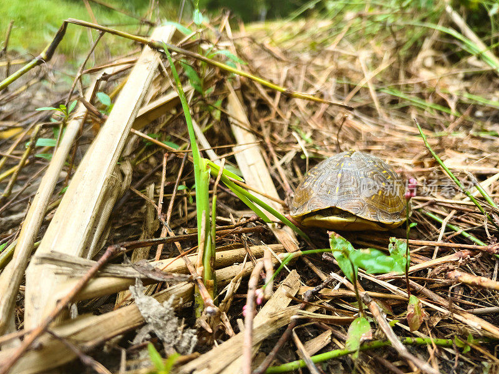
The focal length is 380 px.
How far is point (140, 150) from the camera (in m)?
0.396
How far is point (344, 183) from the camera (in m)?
0.373
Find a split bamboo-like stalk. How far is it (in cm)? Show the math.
Position in the image: (89, 188)
Edges: (27, 325), (166, 26)
Apparent size = sqrt((166 - 27)**2 + (325 - 26)**2) = 330 px
True size ~ 24.6 cm
Distance from the camera = focal length * true size / apparent size = 380 * 24.6 / 330 = 28.3 cm
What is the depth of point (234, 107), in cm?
49.3
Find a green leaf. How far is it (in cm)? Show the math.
Position in the image: (367, 257)
Edges: (332, 254), (405, 262)
Apparent size = sqrt((405 - 332)**2 + (262 - 254)**2) = 73 px
True size ~ 5.1 cm
Distance from the camera = focal length * true size / apparent size = 380 * 5.1 / 73 = 26.5 cm
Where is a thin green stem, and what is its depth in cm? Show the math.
Position in the image: (406, 245)
Edges: (406, 199), (408, 297)
Apparent size = sqrt((408 - 406)**2 + (297 - 199)**2) = 98 px
True size ~ 6.4 cm
Distance from the camera = focal length * true size / apparent size = 380 * 6.4 / 98 = 24.8 cm
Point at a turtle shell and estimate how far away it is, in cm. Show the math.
Position in the image: (352, 190)
Edges: (297, 187), (403, 192)
Apparent size = sqrt((403 - 297)**2 + (192 - 187)**2) = 106 px
True size ~ 10.4 cm
Distance from the camera = focal length * true size / apparent size = 380 * 10.4 / 106 = 37.3 cm
